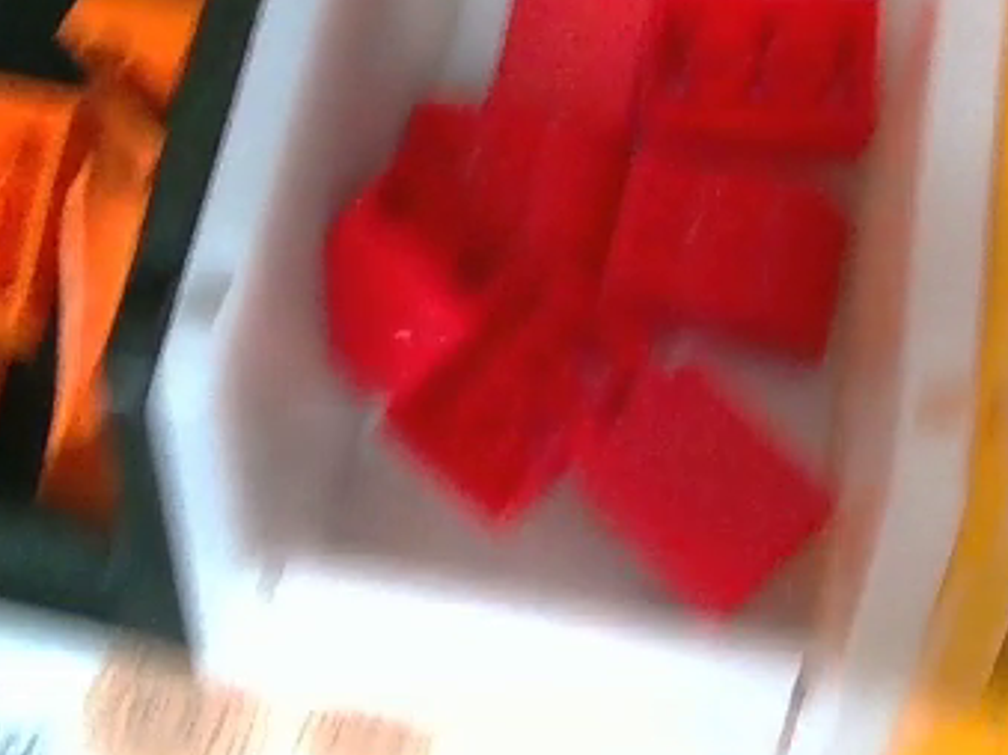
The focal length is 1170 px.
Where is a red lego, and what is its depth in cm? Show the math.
Pixel: (679, 471)
Edge pixels: (615, 406), (775, 565)
Size in the image = sqrt((775 - 615)^2 + (565 - 406)^2) = 226 px
Physical size ≈ 4.0 cm
Distance = focal length * physical size / size in the image = 1170 * 4.0 / 226 = 20.7 cm
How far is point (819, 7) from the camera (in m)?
0.247
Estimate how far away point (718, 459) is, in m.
0.209
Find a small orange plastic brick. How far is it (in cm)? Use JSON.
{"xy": [132, 25], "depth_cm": 25.2}
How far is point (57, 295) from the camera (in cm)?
24.0
